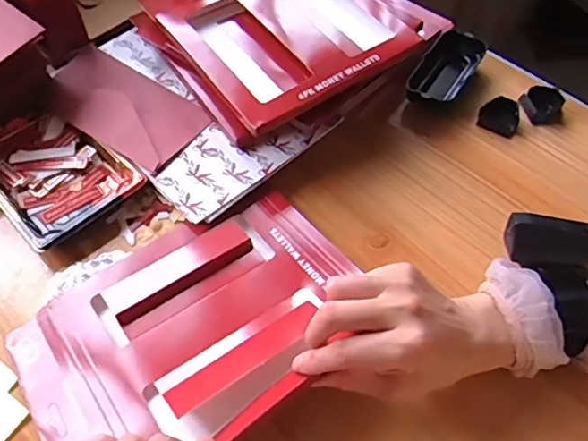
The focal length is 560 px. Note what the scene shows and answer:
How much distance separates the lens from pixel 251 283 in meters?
0.46

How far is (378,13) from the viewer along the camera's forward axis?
600mm

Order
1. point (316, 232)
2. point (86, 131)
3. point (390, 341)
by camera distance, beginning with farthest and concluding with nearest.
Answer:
1. point (86, 131)
2. point (316, 232)
3. point (390, 341)

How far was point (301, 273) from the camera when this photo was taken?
1.520 feet

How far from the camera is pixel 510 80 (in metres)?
0.61

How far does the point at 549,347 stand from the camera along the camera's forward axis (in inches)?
15.27

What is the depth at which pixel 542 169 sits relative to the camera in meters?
0.55

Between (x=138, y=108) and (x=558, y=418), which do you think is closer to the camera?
(x=558, y=418)

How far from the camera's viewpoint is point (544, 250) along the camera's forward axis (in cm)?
40.6

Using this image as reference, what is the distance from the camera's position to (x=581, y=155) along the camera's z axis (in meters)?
0.55

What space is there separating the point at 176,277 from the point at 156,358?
6.8 centimetres

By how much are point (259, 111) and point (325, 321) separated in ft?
0.70

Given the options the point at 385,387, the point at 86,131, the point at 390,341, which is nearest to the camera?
the point at 390,341

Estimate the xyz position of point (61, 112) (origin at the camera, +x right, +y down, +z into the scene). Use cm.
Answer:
(-23.6, -11.0, 57.0)

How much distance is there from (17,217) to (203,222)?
16.8 centimetres

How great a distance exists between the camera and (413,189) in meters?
0.54

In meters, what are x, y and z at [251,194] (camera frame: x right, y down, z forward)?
(-0.038, -0.024, 0.512)

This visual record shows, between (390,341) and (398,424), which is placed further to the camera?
(398,424)

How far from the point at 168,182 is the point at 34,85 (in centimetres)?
21.2

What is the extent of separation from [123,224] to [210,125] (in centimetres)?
12.7

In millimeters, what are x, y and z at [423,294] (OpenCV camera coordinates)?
(85, 49, 373)

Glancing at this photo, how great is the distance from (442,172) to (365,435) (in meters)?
0.26

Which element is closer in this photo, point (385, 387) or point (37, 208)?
point (385, 387)
